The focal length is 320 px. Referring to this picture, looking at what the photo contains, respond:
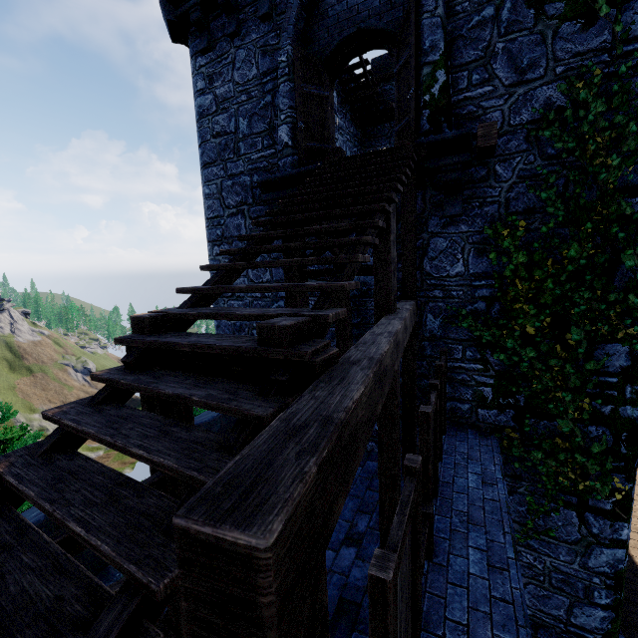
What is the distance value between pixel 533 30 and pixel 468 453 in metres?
7.04

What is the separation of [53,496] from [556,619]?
8.97m

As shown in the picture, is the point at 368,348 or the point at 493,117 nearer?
the point at 368,348

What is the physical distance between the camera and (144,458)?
1673mm

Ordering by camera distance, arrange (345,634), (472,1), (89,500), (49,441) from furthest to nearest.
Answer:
(472,1) > (345,634) > (49,441) > (89,500)

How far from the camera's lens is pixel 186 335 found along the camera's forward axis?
101 inches

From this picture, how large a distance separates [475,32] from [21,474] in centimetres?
818

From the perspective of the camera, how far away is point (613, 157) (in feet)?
15.6

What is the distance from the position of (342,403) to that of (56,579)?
1.49 metres

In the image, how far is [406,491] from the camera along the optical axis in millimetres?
2391

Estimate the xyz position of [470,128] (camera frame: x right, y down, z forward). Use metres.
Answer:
(2.50, -3.16, 5.28)

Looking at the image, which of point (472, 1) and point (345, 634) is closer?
point (345, 634)

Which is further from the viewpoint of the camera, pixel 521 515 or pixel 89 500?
pixel 521 515

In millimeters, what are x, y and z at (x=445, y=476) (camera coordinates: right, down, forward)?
(1992, 2480, 5039)

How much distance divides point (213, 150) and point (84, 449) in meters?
82.1

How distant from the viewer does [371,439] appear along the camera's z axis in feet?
25.1

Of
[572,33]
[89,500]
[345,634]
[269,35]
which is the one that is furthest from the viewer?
[269,35]

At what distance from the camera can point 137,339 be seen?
8.25ft

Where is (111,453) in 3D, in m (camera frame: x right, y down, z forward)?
(-42.47, 27.40, 65.19)

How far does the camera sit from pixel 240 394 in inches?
77.0

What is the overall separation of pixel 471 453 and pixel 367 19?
895 centimetres

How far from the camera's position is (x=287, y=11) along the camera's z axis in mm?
7043

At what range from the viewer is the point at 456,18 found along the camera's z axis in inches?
220
